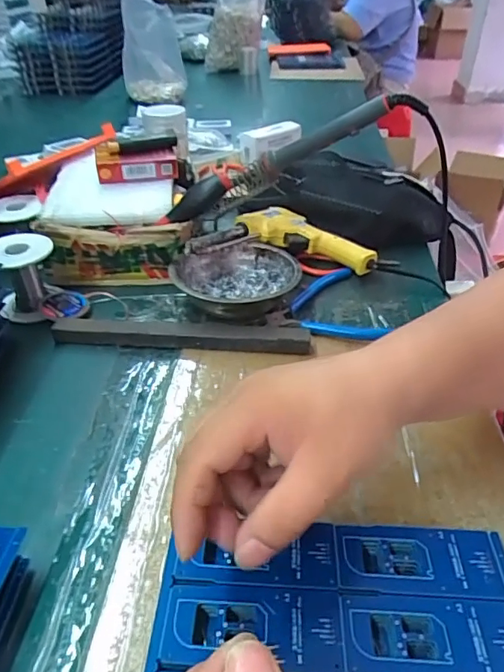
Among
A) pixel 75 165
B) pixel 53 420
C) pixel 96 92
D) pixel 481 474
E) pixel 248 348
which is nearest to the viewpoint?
pixel 481 474

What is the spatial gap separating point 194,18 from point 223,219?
146.1 centimetres

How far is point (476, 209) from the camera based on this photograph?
1737mm

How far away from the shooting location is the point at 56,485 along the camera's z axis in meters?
0.350

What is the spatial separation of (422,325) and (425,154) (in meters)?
1.744

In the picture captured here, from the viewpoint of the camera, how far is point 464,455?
370 millimetres

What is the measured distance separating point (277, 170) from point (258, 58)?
109.9 centimetres

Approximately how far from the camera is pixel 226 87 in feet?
4.450

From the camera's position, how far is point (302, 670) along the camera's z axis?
243 mm

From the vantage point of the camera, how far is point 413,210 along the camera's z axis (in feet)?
1.996

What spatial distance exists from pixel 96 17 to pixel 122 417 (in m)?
1.263

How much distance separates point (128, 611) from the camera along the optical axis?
0.281 meters

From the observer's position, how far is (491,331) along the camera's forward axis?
12.26 inches

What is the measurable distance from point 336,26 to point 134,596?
185.5 centimetres

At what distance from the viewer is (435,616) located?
263 millimetres

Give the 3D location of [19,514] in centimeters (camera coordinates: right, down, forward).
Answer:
(-15.3, 11.7, 33.1)

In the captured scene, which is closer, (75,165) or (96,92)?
(75,165)

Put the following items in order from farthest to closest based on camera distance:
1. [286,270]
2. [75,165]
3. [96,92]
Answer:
[96,92], [75,165], [286,270]

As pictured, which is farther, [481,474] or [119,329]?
[119,329]

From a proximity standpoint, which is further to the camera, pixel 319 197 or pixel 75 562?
pixel 319 197

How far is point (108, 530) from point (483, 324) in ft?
0.885

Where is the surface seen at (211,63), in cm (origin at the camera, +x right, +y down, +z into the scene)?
(-11.5, -76.7, 141.7)

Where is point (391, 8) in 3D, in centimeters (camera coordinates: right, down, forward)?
(50.1, -117.4, 180.7)
